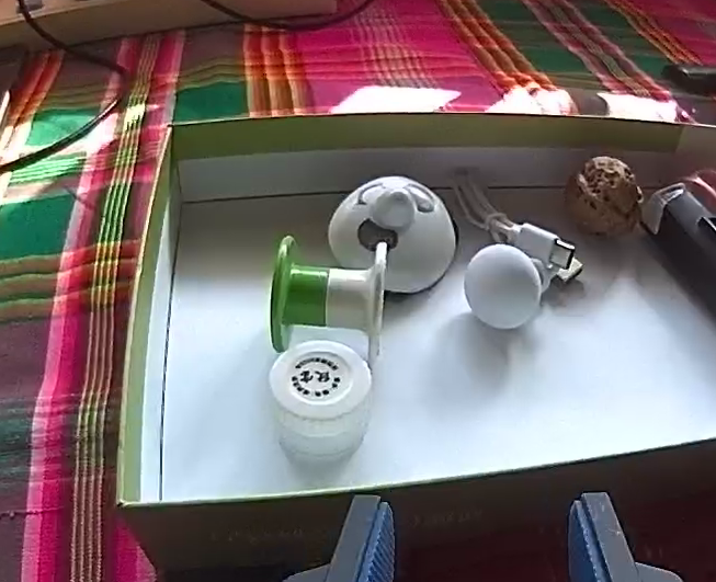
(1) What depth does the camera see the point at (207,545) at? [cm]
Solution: roughly 14.3 centimetres
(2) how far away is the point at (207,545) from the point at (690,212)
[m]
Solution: roughly 0.197 metres
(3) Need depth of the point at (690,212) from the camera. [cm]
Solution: roughly 22.6 centimetres
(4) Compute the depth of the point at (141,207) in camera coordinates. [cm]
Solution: roughly 25.1 centimetres
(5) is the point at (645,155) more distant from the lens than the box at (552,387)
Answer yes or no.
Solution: yes
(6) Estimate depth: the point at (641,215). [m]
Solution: roughly 0.241 metres
